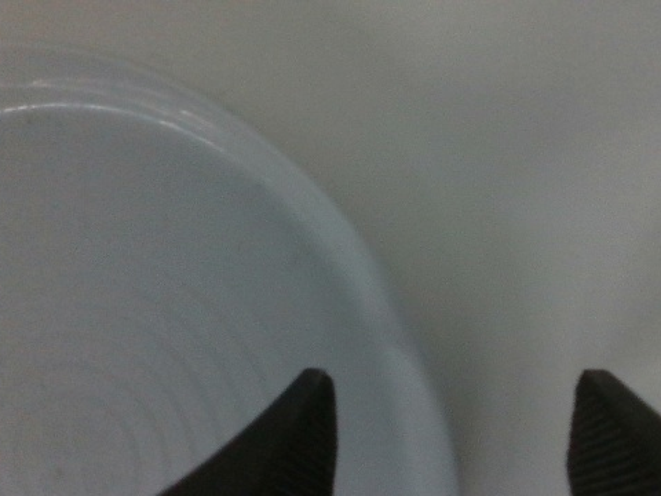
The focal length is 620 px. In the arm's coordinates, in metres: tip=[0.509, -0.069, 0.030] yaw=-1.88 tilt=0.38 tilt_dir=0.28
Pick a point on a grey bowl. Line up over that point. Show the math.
Grey bowl: pixel (143, 303)
Spot straight below the gripper: (476, 373)
Error right in the image ≈ -0.086 m
Error up in the image ≈ 0.015 m
Image right, in the arm's axes = (cos(yaw), sin(yaw)) = (cos(-1.88), sin(-1.88)) = (-0.304, -0.953)
Image up, in the arm's axes = (-sin(yaw), cos(yaw)) = (0.953, -0.304)
Move = error right × image right + error up × image up = -0.086 × (-0.304, -0.953) + 0.015 × (0.953, -0.304) = (0.040, 0.077) m
New position = tip + move = (0.509, -0.069) + (0.040, 0.077) = (0.549, 0.008) m
Length of the move = √(0.040² + 0.077²) = 0.087 m
Already lined up (within 0.02 m)? 0.087 ≥ 0.02, so no
